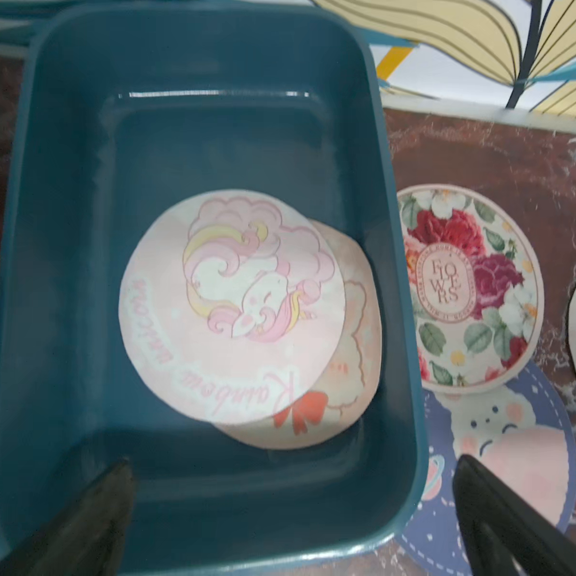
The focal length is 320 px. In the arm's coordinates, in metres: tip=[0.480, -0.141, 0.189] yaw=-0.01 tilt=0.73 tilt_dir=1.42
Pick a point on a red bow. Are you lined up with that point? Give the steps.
Red bow: pixel (307, 411)
Going straight down, the gripper lands at: (267, 411)
Gap right in the picture: about 0.031 m
Gap up in the picture: about -0.001 m
Picture right, in the arm's axes = (cos(yaw), sin(yaw)) = (cos(-0.01), sin(-0.01)) = (1.000, -0.010)
Picture up, in the arm's axes = (-sin(yaw), cos(yaw)) = (0.010, 1.000)
Move = gap right * picture right + gap up * picture up = 0.031 * (1.000, -0.010) + (-0.001) * (0.010, 1.000) = (0.031, -0.001) m
Target = tip + move = (0.480, -0.141) + (0.031, -0.001) = (0.511, -0.142) m
Length of the move = sqrt(0.031^2 + (-0.001)^2) = 0.031 m
Lined up (within 0.02 m)? 0.031 >= 0.02, so no
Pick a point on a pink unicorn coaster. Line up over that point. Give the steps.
Pink unicorn coaster: pixel (233, 308)
Going straight down, the gripper lands at: (267, 411)
Gap right in the picture: about -0.030 m
Gap up in the picture: about 0.074 m
Picture right, in the arm's axes = (cos(yaw), sin(yaw)) = (cos(-0.01), sin(-0.01)) = (1.000, -0.010)
Picture up, in the arm's axes = (-sin(yaw), cos(yaw)) = (0.010, 1.000)
Move = gap right * picture right + gap up * picture up = -0.030 * (1.000, -0.010) + 0.074 * (0.010, 1.000) = (-0.029, 0.074) m
Target = tip + move = (0.480, -0.141) + (-0.029, 0.074) = (0.451, -0.067) m
Length of the move = sqrt((-0.029)^2 + 0.074^2) = 0.079 m
Already lined up (within 0.02 m)? 0.079 >= 0.02, so no
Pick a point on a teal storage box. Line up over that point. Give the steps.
Teal storage box: pixel (7, 298)
Going straight down, the gripper lands at: (267, 411)
Gap right in the picture: about -0.158 m
Gap up in the picture: about 0.067 m
Picture right, in the arm's axes = (cos(yaw), sin(yaw)) = (cos(-0.01), sin(-0.01)) = (1.000, -0.010)
Picture up, in the arm's axes = (-sin(yaw), cos(yaw)) = (0.010, 1.000)
Move = gap right * picture right + gap up * picture up = -0.158 * (1.000, -0.010) + 0.067 * (0.010, 1.000) = (-0.157, 0.069) m
Target = tip + move = (0.480, -0.141) + (-0.157, 0.069) = (0.323, -0.072) m
Length of the move = sqrt((-0.157)^2 + 0.069^2) = 0.171 m
Already lined up (within 0.02 m)? 0.171 >= 0.02, so no
